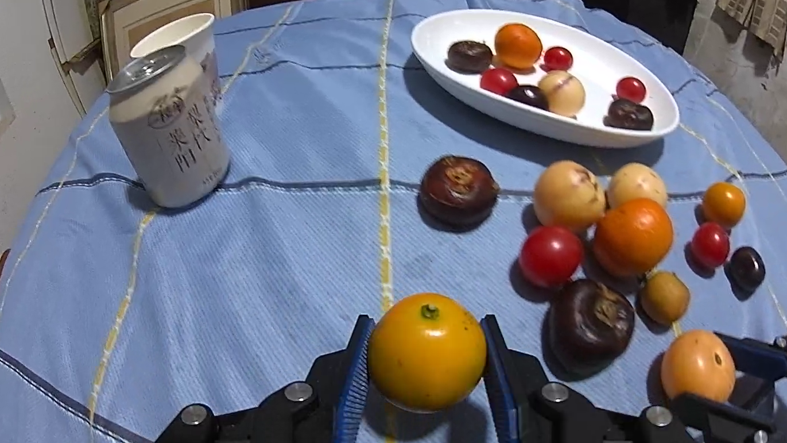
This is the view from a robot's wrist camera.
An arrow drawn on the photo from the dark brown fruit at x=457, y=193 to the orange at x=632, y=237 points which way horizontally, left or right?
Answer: Right.
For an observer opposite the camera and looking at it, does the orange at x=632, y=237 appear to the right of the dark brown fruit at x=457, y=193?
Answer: No.
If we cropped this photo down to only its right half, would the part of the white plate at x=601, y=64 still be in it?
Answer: Yes.
